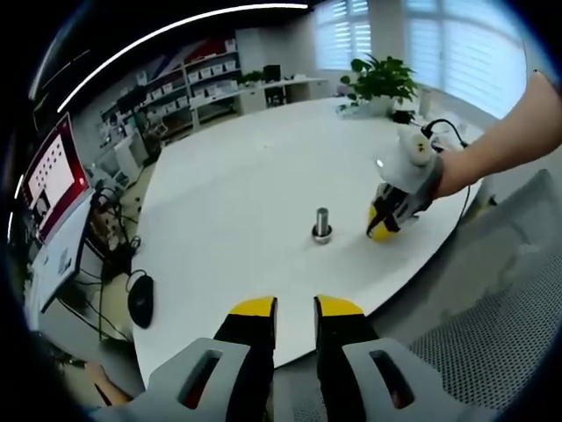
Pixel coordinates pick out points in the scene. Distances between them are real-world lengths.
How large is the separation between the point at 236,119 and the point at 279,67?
115.93 inches

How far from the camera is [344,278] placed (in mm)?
272

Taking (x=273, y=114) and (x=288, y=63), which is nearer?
(x=273, y=114)

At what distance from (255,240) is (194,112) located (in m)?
3.19

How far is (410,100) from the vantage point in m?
0.77

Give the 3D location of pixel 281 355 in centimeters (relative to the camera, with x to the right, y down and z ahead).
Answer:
(-1.4, 19.1, 20.0)

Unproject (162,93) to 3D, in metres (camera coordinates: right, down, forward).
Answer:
(-3.419, -3.169, 3.203)

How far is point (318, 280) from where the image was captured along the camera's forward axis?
0.28 m

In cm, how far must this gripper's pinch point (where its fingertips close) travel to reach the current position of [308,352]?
15.7

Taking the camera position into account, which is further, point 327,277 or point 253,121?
point 253,121

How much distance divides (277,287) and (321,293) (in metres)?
0.07

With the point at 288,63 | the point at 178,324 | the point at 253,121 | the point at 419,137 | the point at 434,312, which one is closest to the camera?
the point at 419,137

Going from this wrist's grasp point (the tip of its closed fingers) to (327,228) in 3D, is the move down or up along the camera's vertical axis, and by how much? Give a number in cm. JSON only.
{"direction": "up", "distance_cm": 2.7}

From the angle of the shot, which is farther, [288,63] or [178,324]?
[288,63]

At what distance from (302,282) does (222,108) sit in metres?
5.20

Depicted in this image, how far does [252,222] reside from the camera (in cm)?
37.8

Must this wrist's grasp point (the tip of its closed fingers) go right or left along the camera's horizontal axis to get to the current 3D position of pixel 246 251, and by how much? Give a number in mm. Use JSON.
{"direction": "left", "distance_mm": 81}

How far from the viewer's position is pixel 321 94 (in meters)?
2.82

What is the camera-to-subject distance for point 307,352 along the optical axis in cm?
20.0

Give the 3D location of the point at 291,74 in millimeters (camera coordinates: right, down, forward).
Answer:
(-3, -3551, 3754)

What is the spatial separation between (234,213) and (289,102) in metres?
3.97

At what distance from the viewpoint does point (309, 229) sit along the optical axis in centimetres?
35.0

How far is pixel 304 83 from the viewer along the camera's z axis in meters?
2.75

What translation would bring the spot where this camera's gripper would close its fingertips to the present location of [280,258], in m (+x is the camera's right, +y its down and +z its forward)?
(-0.017, 0.024, 0.188)

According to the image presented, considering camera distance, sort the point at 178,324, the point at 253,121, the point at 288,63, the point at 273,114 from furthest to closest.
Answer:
the point at 288,63 → the point at 273,114 → the point at 253,121 → the point at 178,324

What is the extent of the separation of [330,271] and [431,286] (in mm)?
185

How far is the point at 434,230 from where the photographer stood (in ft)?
1.00
